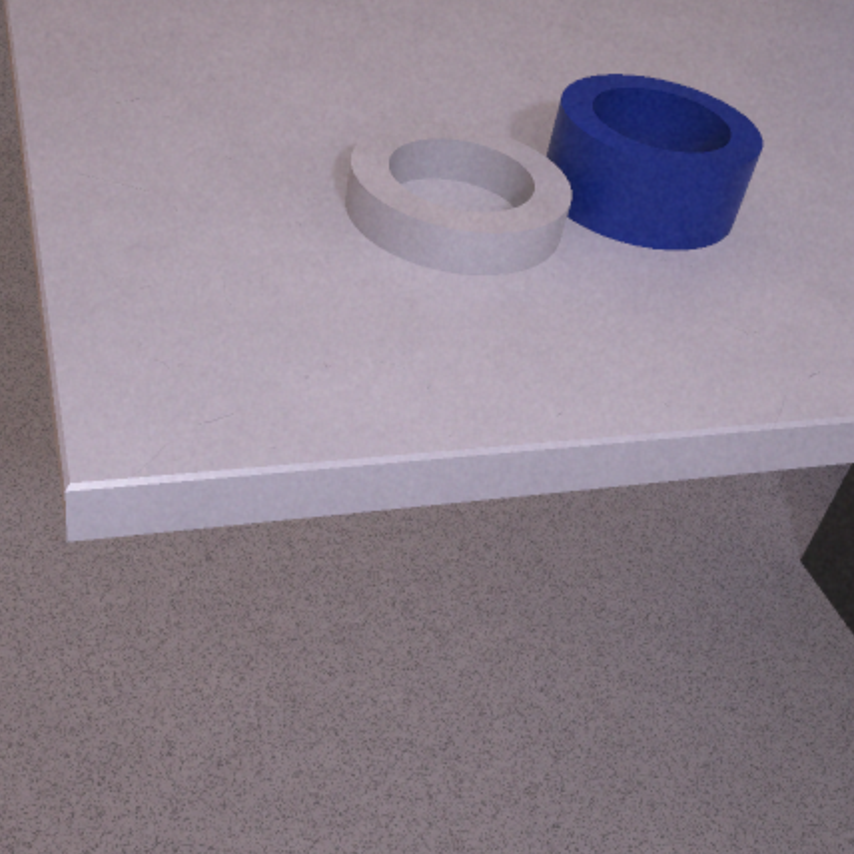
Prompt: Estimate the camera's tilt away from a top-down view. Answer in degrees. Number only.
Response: 51

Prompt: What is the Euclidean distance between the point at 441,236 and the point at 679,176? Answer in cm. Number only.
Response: 13.0

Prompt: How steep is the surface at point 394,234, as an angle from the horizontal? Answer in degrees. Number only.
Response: 90

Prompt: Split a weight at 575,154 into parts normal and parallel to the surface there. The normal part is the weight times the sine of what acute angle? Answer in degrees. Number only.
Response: 0

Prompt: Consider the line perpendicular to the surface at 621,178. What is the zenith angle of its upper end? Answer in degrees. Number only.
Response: 90

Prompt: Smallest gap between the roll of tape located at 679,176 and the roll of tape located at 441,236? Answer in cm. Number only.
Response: 0.4

